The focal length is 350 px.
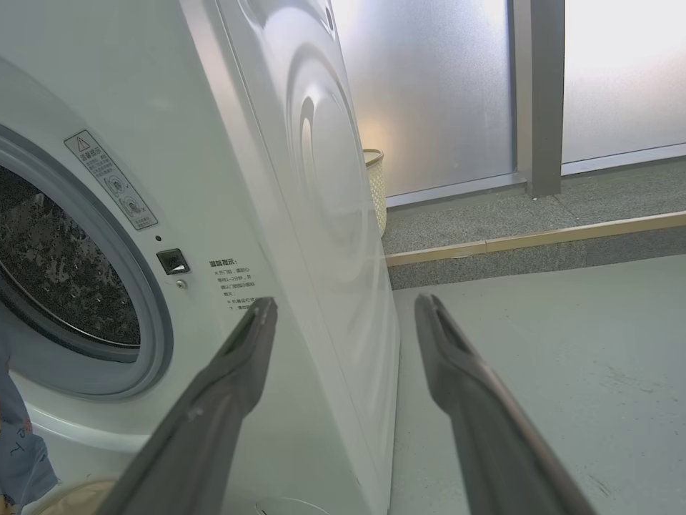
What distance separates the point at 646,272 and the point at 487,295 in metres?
0.377

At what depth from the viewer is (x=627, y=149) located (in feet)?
3.540

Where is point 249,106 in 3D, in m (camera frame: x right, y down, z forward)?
(-0.067, -0.107, 0.247)

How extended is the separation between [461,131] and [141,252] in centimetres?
110.1

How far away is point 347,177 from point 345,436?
331 millimetres

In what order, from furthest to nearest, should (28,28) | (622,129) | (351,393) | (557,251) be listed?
(622,129)
(557,251)
(351,393)
(28,28)

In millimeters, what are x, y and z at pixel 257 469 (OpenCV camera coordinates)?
(-100, 248, 409)

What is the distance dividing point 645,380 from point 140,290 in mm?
803

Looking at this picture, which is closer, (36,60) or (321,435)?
(36,60)

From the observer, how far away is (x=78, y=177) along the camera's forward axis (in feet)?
0.897

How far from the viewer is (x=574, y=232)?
874 millimetres

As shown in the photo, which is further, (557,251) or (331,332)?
(557,251)

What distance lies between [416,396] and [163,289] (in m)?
0.548

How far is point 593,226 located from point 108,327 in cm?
104.2

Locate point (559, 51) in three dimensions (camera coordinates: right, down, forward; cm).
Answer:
(56.2, -53.7, 88.4)

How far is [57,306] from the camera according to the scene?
1.633 ft

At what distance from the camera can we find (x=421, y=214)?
1.177 meters

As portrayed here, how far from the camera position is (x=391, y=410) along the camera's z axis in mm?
629

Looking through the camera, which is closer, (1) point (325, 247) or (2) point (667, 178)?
(1) point (325, 247)

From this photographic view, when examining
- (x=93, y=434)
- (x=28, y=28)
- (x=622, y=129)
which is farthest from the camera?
(x=622, y=129)

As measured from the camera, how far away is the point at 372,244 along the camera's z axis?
633 mm

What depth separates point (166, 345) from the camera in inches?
14.02

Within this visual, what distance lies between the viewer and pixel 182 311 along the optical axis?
0.328 meters
